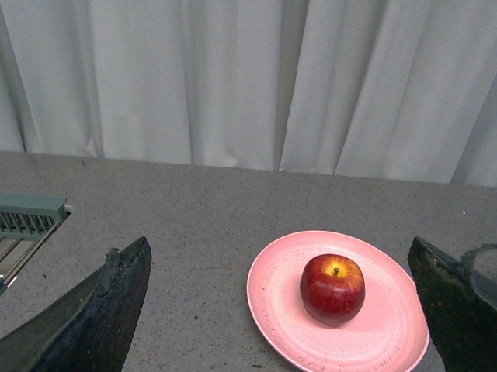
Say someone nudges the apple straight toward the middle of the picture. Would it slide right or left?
left

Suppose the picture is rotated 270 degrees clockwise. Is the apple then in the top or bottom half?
top

